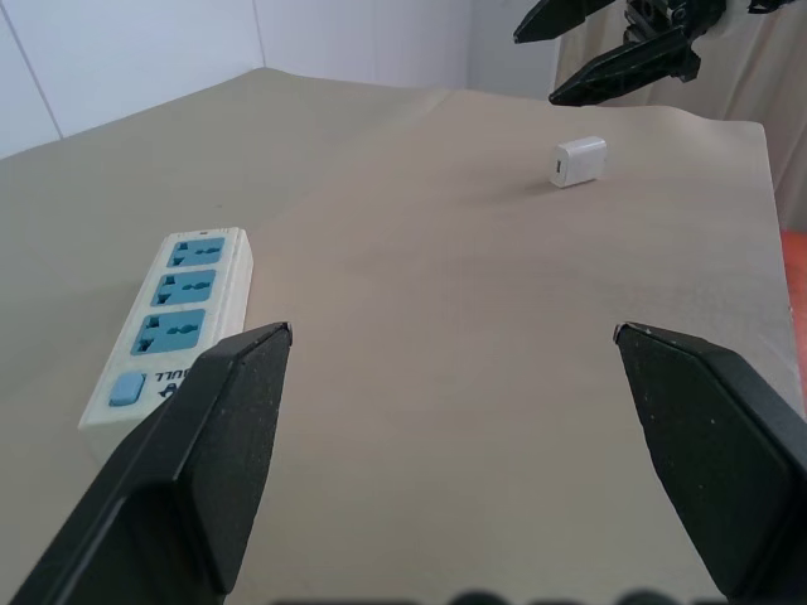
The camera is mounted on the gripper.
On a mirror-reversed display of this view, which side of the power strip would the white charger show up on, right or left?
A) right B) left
B) left
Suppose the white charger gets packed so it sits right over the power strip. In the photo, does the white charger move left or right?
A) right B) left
B) left
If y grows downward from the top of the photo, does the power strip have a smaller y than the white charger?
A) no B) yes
A) no
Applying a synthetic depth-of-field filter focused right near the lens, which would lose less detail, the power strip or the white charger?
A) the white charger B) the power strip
B) the power strip
